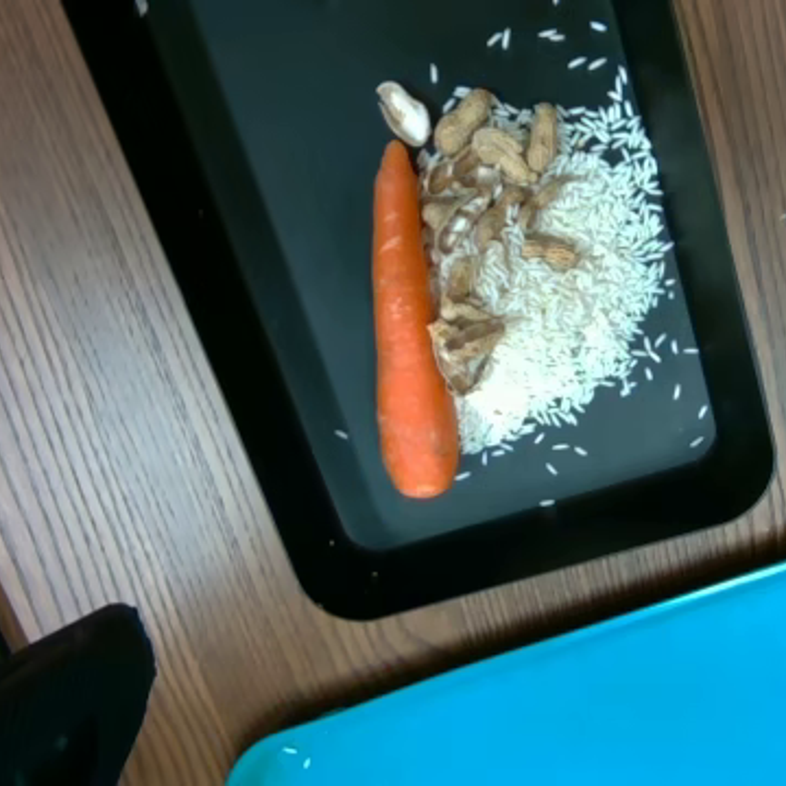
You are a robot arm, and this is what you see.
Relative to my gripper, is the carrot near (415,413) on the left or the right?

My answer: left.

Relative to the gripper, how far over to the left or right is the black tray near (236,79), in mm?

Something like 96 millimeters to the left.

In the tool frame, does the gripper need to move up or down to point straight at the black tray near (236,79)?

Shift up.

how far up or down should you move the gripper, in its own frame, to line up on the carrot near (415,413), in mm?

Shift 52 millimeters down.

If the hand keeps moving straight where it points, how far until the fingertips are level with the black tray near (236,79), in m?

The black tray near (236,79) is 0.221 meters ahead.

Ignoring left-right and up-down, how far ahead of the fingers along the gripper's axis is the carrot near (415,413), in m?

Estimated 0.166 meters.

